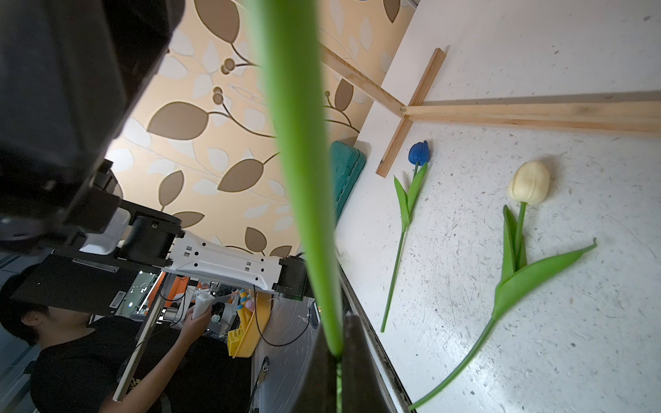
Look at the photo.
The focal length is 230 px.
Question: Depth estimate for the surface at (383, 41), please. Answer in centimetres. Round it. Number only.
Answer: 73

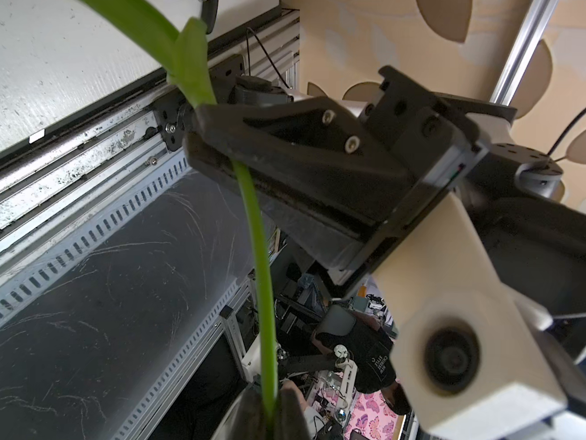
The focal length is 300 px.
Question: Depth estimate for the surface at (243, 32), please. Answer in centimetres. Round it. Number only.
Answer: 51

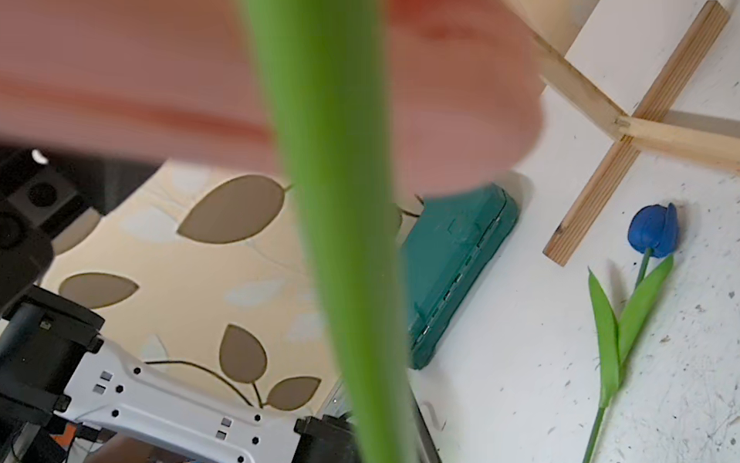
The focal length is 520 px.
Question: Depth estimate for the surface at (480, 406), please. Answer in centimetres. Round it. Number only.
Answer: 52

